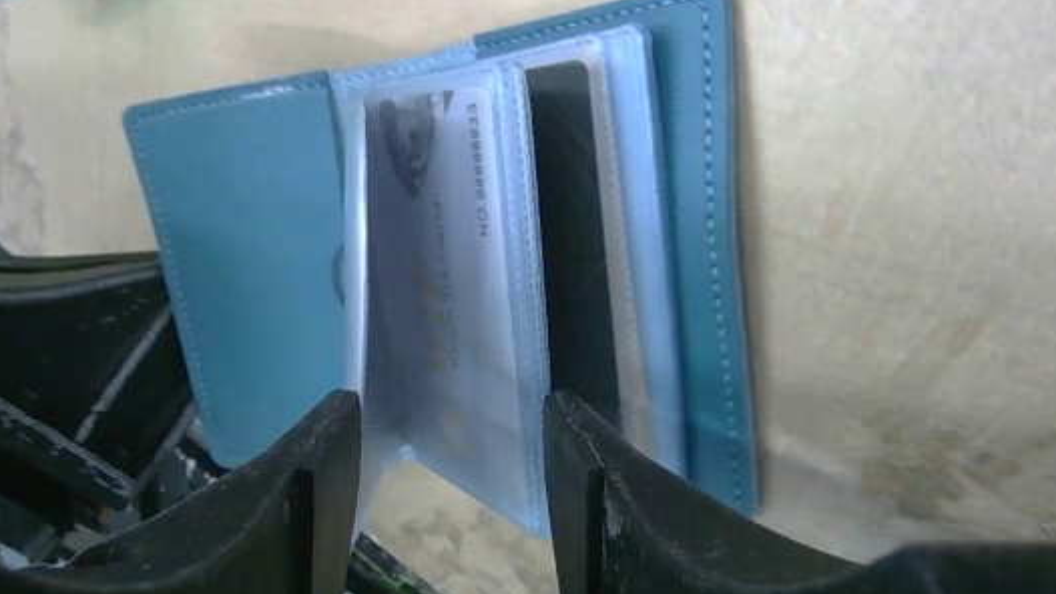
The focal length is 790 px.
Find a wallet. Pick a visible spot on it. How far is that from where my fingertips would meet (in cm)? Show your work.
Where the fingertips would meet: pixel (451, 409), depth ≈ 15.0 cm
Wallet: pixel (468, 229), depth ≈ 16.0 cm
Forward = object depth - fingertip depth = 16.0 - 15.0 = 1.0 cm
Right of the fingertips ≈ 0.4 cm
Down from the fingertips ≈ -3.5 cm
Straight-line distance = √(forward² + right² + down²) = √(1.0² + 0.4² + (-3.5)²) = 3.7 cm
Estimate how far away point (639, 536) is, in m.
0.079
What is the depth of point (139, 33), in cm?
28.5
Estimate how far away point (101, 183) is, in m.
0.345
